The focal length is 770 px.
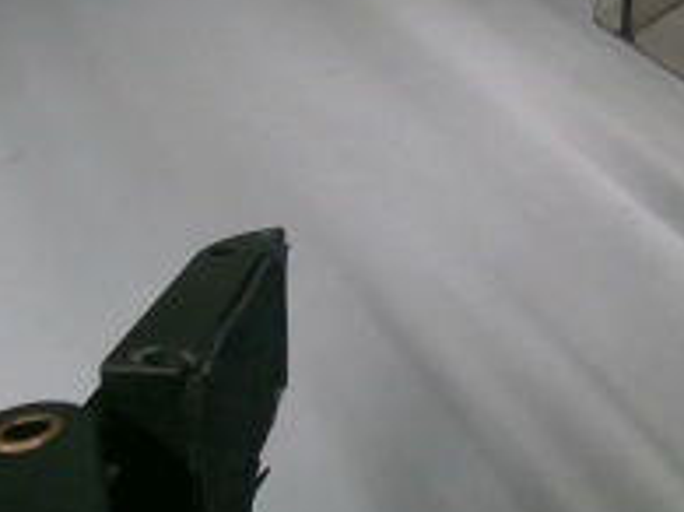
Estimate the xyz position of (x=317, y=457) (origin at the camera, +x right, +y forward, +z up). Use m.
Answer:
(-0.004, 0.149, -0.038)

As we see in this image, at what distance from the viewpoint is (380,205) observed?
0.607 feet

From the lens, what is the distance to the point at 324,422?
15.3cm

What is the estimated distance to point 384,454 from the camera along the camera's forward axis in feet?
0.481

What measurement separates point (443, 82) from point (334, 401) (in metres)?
0.098

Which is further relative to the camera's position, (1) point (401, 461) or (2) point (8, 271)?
(2) point (8, 271)

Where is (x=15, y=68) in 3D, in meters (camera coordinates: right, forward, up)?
(-0.099, 0.242, 0.058)

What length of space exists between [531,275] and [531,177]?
0.029m

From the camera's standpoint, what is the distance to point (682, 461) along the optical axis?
135mm

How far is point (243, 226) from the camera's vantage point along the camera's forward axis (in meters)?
0.188

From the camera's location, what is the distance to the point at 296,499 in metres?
0.144

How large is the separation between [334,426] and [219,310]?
0.078 m

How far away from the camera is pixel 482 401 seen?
150mm

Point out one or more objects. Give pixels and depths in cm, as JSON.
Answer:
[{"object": "table", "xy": [384, 156], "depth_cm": 19.5}]

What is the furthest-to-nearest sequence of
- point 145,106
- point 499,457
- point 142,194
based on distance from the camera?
point 145,106
point 142,194
point 499,457

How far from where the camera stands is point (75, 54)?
0.242m

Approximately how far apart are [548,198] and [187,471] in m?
0.128

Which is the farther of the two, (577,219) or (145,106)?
(145,106)
